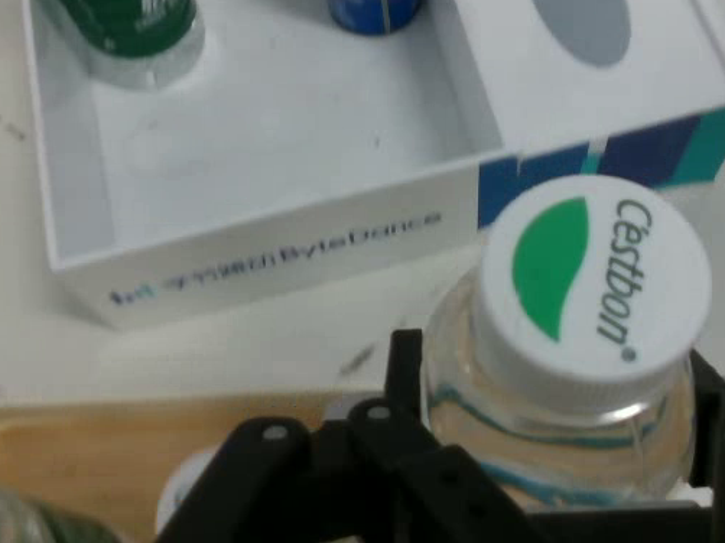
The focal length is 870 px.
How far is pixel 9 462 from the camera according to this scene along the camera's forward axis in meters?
0.400

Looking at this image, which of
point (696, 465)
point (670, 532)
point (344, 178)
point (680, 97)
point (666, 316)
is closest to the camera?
point (670, 532)

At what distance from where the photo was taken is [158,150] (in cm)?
45.9

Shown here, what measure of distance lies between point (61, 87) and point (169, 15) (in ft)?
0.204

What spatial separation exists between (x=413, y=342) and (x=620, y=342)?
0.053 metres

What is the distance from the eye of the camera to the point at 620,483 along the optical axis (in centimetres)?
14.9

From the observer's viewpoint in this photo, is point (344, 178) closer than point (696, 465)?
No

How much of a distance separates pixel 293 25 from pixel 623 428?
381mm

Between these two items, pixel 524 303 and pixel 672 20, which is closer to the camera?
pixel 524 303

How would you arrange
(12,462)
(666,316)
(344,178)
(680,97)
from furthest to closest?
(344,178) → (12,462) → (680,97) → (666,316)

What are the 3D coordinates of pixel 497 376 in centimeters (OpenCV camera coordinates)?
(2.2, 1.7, 14.3)

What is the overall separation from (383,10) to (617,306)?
0.351 m

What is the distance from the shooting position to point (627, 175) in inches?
15.64

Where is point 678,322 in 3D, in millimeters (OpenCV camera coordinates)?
(48, 8, 132)

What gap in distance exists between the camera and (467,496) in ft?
0.358

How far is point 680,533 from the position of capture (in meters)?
0.110

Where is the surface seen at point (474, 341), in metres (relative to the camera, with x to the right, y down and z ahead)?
(0.019, 0.012, 0.148)

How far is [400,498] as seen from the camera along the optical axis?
11.9cm

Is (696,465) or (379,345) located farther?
(379,345)

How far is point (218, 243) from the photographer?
1.197ft

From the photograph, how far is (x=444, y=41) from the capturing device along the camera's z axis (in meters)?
0.444

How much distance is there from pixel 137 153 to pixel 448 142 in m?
0.161

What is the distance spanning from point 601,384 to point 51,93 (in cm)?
34.2
